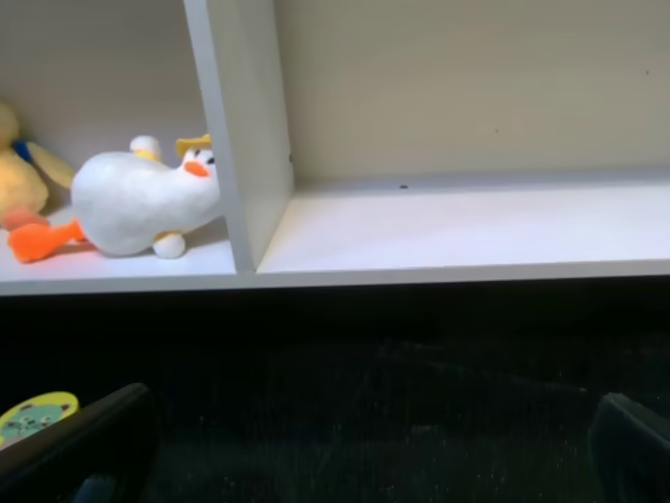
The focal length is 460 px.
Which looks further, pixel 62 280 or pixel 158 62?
pixel 158 62

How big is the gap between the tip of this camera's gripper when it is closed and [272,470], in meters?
0.21

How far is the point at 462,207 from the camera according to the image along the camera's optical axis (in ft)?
1.28

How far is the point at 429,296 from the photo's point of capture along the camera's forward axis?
42.4 centimetres

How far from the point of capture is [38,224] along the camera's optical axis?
0.37 meters

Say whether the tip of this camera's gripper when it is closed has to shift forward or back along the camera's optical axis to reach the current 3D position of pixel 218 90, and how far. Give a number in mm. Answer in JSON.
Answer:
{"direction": "forward", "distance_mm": 166}

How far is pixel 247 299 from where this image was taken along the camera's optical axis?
0.45m

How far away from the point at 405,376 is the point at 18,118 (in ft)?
1.37

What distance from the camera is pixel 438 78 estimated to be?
0.42 m

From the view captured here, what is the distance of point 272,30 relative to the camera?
0.39 meters

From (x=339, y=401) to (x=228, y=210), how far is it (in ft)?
0.50

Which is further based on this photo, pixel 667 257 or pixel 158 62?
pixel 158 62

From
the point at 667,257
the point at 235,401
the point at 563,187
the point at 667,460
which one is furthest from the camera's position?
the point at 563,187

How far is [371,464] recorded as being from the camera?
277mm

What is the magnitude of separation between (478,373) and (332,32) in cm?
31.7

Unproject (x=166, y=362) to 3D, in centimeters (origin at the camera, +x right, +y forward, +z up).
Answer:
(-13.6, 38.3, -9.0)

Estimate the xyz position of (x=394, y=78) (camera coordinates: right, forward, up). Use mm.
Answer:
(56, 426, 162)

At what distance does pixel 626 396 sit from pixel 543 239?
0.12 metres

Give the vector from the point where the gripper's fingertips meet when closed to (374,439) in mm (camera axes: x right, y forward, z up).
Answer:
(17, 193, -90)

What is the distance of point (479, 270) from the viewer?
300 mm

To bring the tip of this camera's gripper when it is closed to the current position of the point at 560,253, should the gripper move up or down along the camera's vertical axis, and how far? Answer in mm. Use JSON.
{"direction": "up", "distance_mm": 30}

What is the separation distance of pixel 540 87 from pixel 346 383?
0.33 m

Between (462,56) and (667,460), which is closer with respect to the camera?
(667,460)

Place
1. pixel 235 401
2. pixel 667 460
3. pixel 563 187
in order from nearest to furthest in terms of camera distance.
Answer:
pixel 667 460, pixel 235 401, pixel 563 187

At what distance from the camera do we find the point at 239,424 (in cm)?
31.7

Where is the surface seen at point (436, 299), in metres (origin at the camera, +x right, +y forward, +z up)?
(0.095, 0.419, -0.045)

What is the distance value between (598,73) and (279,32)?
298 mm
